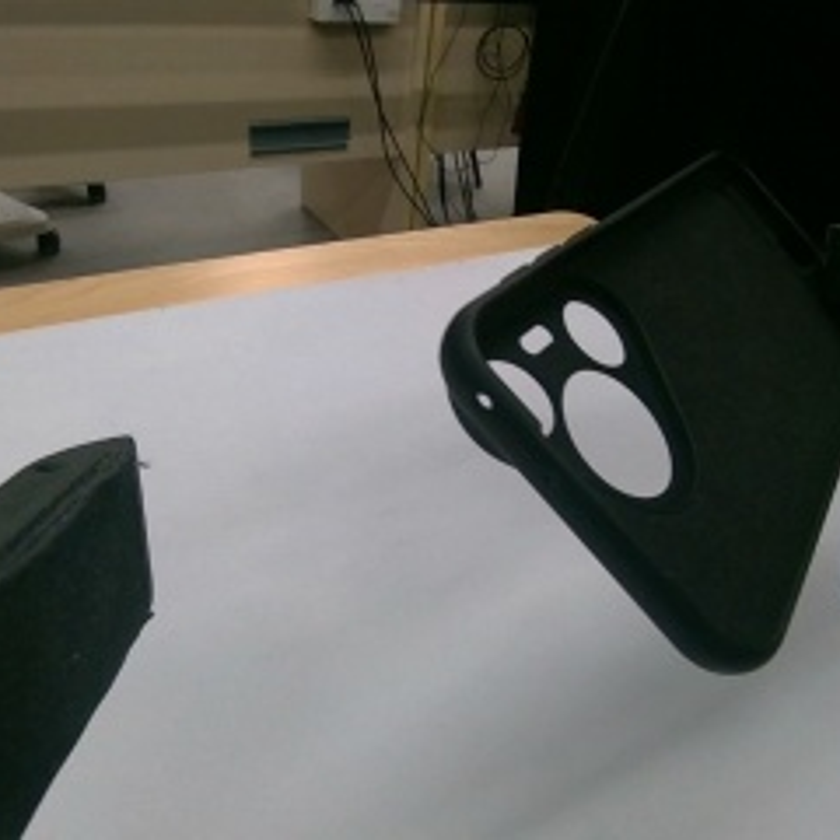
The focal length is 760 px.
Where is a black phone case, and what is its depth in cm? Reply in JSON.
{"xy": [743, 369], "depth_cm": 19.4}
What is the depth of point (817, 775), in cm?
23.7
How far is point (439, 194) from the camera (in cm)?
177.9
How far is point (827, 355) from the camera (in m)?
0.222
